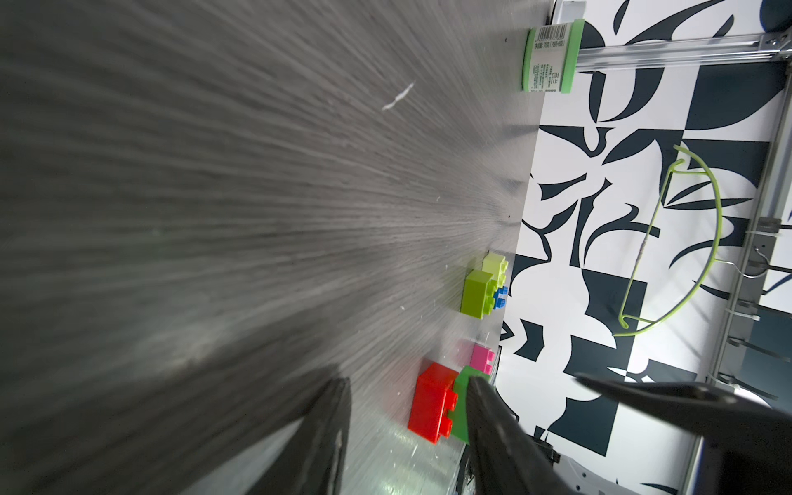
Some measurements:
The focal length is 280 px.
- How close are the fingertips to the red brick at (430, 400), distance-wise? Roughly is fine. Write numbers in words.
- three inches
